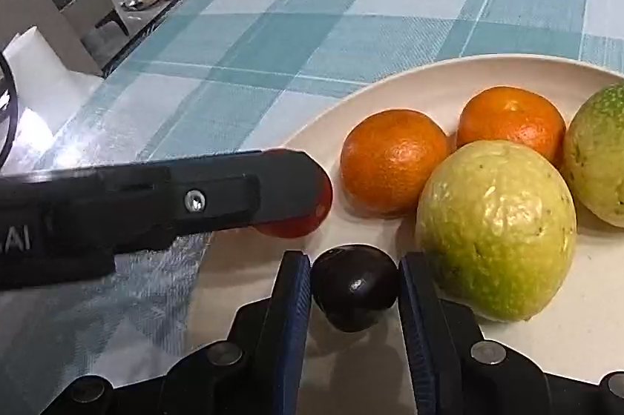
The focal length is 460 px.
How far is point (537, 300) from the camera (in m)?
0.114
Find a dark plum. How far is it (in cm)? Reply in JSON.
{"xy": [355, 286], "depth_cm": 11.6}
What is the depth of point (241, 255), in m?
0.165
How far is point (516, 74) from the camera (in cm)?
18.1
